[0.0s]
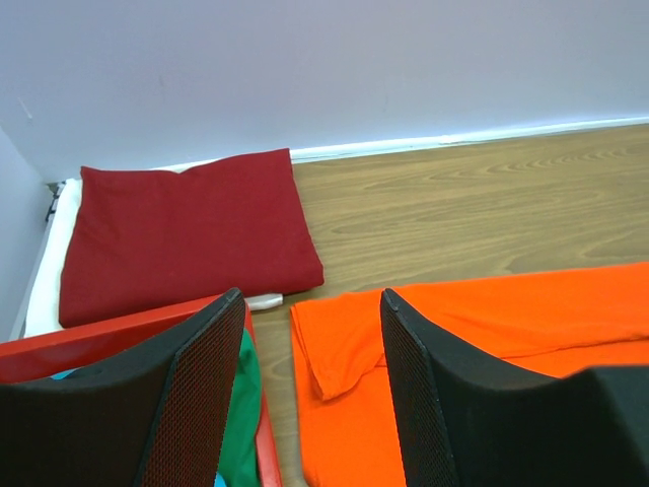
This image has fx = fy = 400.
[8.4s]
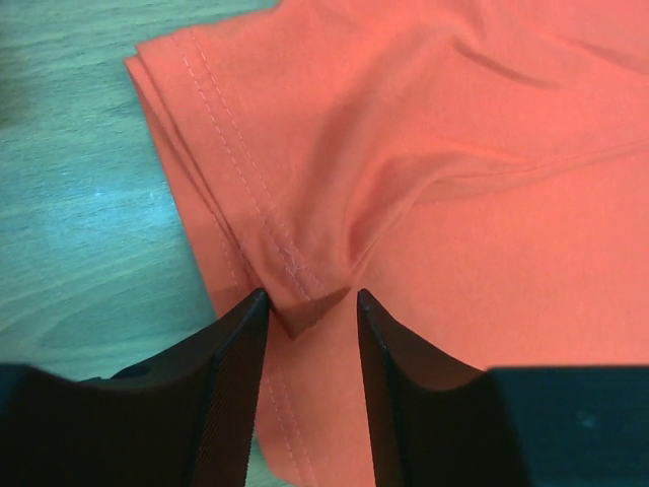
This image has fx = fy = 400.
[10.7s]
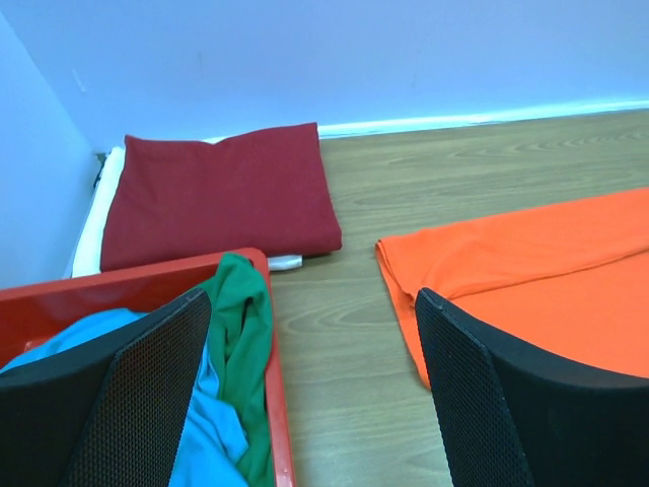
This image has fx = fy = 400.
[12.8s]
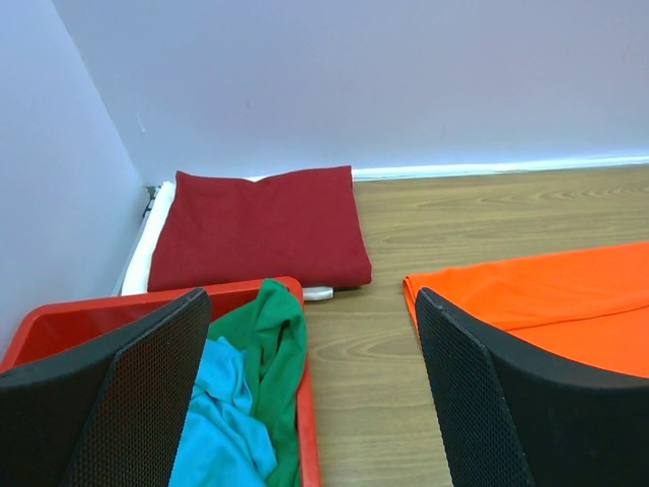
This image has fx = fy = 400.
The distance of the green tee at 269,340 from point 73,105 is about 42.5 centimeters.
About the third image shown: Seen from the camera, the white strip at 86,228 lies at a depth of 48.0 centimeters.
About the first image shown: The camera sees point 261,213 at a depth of 47.4 centimeters.
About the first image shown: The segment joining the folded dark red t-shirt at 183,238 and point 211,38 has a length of 24.5 centimeters.
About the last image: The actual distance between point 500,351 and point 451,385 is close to 2.8 centimeters.
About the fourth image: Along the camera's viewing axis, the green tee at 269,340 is 35.5 centimeters out.
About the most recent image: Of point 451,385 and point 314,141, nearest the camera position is point 451,385.
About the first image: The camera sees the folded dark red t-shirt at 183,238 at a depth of 44.5 centimeters.
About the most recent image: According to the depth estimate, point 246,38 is 53.0 centimeters from the camera.
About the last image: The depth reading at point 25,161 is 43.2 centimeters.
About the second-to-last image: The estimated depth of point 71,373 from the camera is 7.3 centimeters.
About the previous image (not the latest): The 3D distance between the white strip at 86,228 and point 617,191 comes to 68.4 centimeters.
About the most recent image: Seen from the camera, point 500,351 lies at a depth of 8.6 centimeters.
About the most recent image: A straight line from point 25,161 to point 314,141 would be 38.5 centimeters long.
